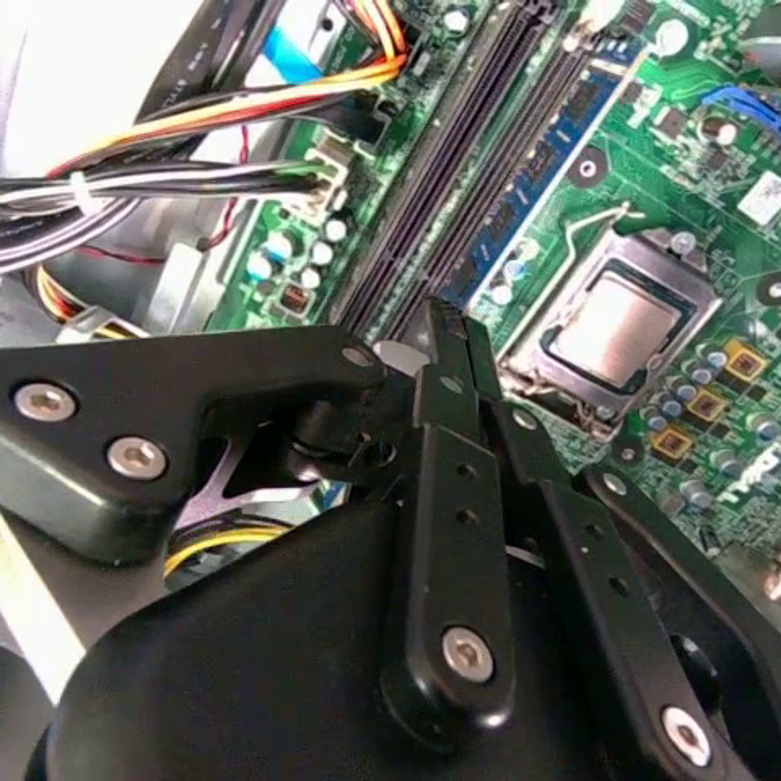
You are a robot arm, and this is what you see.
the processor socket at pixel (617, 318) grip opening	65 millimetres
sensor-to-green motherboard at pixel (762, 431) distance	228 millimetres
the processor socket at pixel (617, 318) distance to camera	208 millimetres
